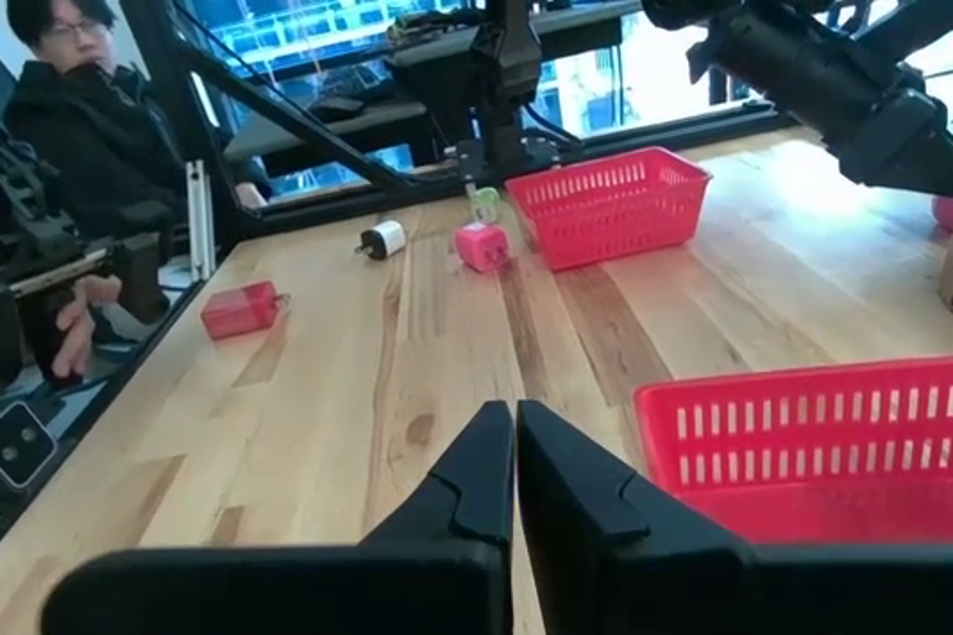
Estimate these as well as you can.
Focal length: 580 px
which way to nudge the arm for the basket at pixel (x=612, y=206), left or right right
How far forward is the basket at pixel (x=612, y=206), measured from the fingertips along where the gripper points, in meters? 0.370 m
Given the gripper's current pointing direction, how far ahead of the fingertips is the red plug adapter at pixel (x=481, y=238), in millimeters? 404 mm
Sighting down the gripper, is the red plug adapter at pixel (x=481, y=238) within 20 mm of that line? no
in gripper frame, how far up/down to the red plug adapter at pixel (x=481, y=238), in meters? down: 0.054 m
